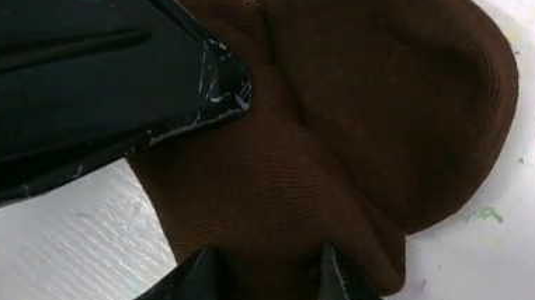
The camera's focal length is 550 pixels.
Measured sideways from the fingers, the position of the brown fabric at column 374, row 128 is 2.9 cm to the right.
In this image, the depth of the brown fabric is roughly 15.3 cm.
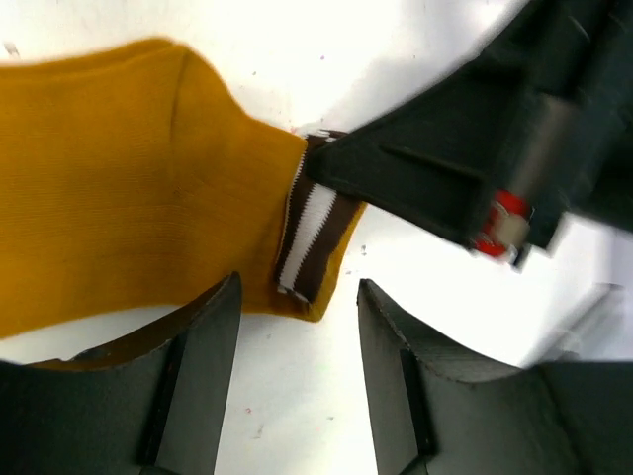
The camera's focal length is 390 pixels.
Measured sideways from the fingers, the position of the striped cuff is 0.8 cm to the right.
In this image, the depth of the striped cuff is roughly 17.1 cm.
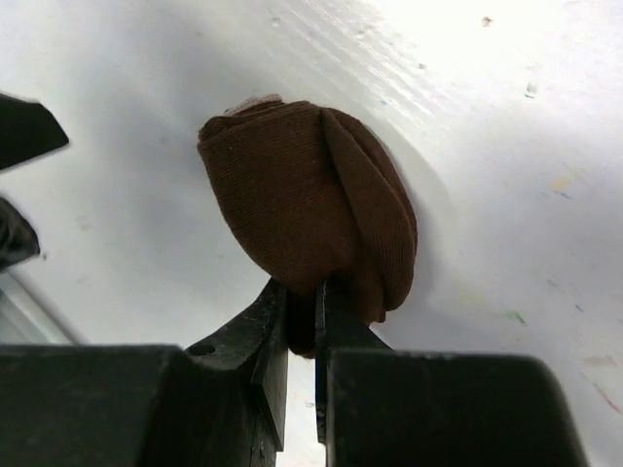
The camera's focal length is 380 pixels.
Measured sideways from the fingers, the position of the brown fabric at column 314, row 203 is 0.4 cm to the right.
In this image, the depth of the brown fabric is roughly 12.3 cm.
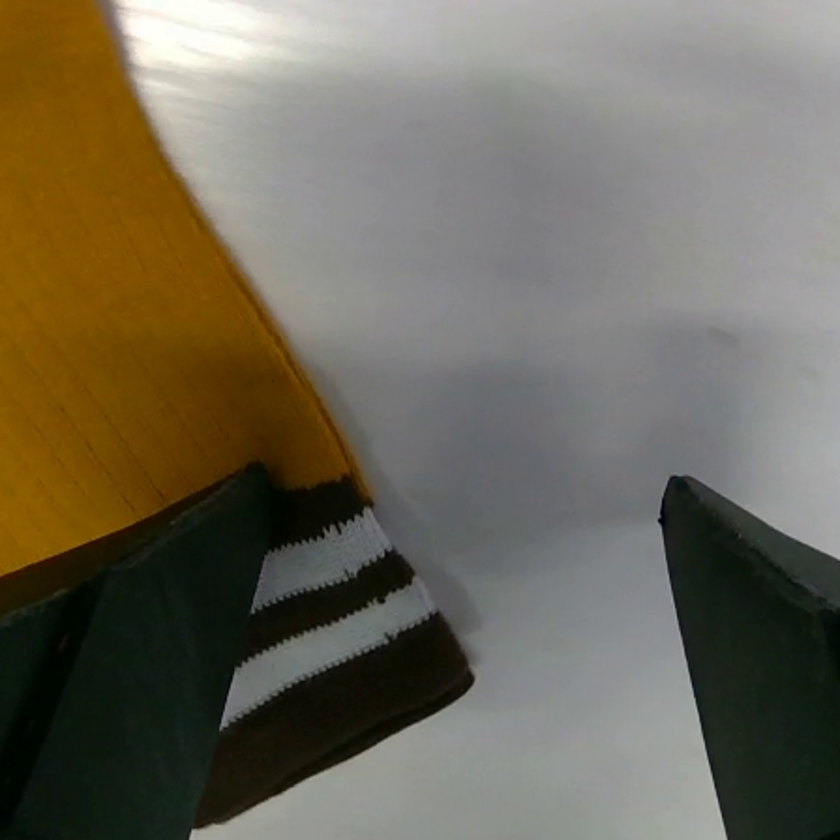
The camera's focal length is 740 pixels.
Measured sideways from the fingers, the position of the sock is 7.0 cm to the left.
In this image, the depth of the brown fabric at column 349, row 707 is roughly 17.0 cm.
